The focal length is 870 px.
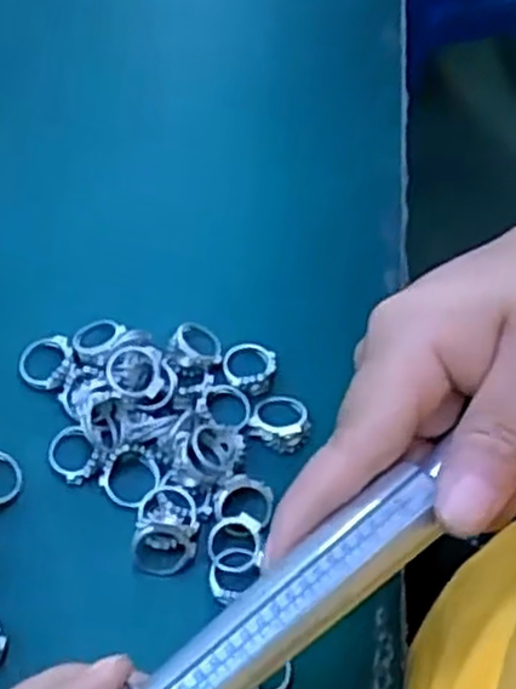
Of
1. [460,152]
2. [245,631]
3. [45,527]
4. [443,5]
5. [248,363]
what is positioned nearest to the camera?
[245,631]

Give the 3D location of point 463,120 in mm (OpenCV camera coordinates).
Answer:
(281, -305, 1269)

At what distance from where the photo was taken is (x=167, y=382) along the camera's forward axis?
1.124 ft

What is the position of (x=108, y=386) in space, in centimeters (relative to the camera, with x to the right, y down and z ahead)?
(-5.8, 1.6, 33.5)

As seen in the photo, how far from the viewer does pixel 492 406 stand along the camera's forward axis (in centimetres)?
24.0

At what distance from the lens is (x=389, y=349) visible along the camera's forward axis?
245 millimetres

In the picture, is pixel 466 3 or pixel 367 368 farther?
pixel 466 3

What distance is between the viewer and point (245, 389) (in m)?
0.354

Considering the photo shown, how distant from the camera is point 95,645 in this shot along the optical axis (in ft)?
1.010

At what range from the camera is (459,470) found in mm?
236

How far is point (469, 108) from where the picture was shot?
126.0 cm

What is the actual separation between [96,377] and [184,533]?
0.072 m

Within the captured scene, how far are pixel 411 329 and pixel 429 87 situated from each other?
3.375 feet

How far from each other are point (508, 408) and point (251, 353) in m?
0.146

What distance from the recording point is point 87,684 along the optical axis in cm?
20.0

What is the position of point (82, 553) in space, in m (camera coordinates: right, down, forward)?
(-0.066, 0.079, 0.323)

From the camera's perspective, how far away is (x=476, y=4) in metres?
1.123

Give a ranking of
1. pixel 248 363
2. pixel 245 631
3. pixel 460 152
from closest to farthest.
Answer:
pixel 245 631, pixel 248 363, pixel 460 152

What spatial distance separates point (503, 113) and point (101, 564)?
112.5 cm

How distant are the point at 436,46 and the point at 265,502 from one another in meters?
0.955

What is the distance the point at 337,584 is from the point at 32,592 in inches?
5.60

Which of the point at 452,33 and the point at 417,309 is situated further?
the point at 452,33

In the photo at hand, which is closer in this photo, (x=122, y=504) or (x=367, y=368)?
(x=367, y=368)
